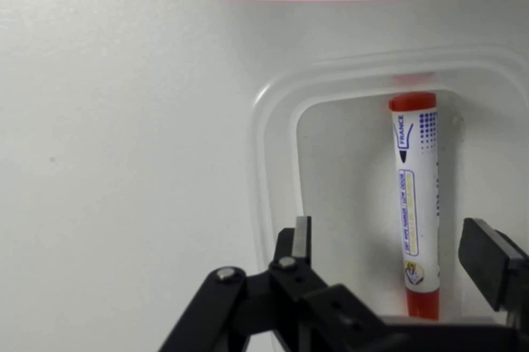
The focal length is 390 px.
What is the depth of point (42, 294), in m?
0.217
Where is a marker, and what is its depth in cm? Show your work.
Pixel: (419, 202)
Edges: (400, 207), (438, 204)
Size in the image = √((438 − 400)² + (207 − 204)²) = 38 px
True size ≈ 1.8 cm
Distance from the camera = focal length × true size ÷ size in the image = 390 × 1.8 ÷ 38 = 18.5 cm
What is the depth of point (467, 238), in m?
0.166
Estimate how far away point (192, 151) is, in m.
0.195
